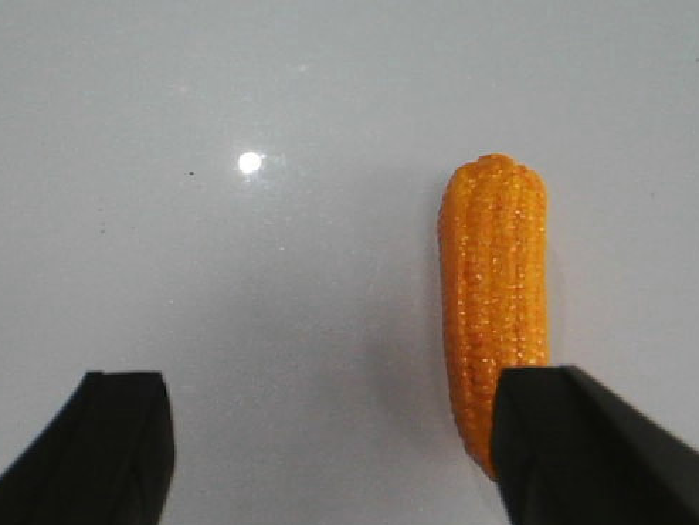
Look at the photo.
[request] Give me the range from the camera to pixel x=24, y=349. A rough figure will do. Answer in a sentence.
[reply] The estimated depth of pixel x=24, y=349 from the camera is 33 centimetres.
[request] Tell me how far into the scene pixel x=607, y=497 sits, measured from the camera. A rough figure will do. Answer in a sentence.
[reply] Relative to the camera, pixel x=607, y=497 sits at a depth of 9 centimetres.
[request] How far is pixel x=365, y=304 from me, looking through this camera? A rough figure will do. Answer in a sentence.
[reply] Pixel x=365, y=304 appears at a camera distance of 33 centimetres.
[request] Camera distance of pixel x=669, y=94? A rough figure will do. Answer in a sentence.
[reply] The estimated depth of pixel x=669, y=94 from the camera is 36 centimetres.
[request] What's the as-the-crow-flies distance from pixel x=365, y=304 to pixel x=24, y=349? A rough figure will do. Answer in a sentence.
[reply] Taking depth into account, pixel x=365, y=304 and pixel x=24, y=349 are 17 centimetres apart.
[request] Quick check: how far is pixel x=607, y=497 from pixel x=669, y=94? A rough figure will do. Answer in a sentence.
[reply] From pixel x=607, y=497 to pixel x=669, y=94 it is 33 centimetres.
